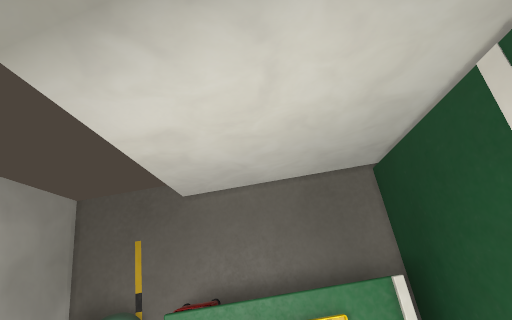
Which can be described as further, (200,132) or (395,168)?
(395,168)

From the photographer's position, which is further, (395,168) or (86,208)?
(86,208)

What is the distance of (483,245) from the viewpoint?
1.56 m

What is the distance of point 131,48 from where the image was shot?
1.03 metres

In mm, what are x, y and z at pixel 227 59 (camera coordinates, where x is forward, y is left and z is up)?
(1159, 117, 412)

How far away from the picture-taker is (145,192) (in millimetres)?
2984

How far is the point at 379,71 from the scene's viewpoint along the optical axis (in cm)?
140.9

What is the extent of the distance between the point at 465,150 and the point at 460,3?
2.720 ft

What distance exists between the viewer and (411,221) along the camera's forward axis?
230.1 cm

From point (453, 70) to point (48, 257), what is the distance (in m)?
3.34

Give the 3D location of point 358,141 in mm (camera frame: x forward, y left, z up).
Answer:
(2267, -823, 148)

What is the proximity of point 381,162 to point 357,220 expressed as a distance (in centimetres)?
60.2

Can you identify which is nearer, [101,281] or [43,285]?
[43,285]

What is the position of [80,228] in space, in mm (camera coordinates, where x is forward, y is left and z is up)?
(2897, 1800, -703)

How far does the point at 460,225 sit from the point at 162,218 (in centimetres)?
249.0

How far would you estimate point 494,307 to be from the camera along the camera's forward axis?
155.8 centimetres

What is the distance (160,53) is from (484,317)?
7.312ft

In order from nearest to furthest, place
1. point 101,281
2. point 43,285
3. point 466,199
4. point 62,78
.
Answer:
point 62,78, point 466,199, point 43,285, point 101,281

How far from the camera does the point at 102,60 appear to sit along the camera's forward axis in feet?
3.47

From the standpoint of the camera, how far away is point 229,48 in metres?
1.10

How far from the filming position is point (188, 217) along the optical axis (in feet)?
9.39

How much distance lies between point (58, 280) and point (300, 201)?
2.36m

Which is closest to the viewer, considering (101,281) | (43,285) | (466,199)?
(466,199)
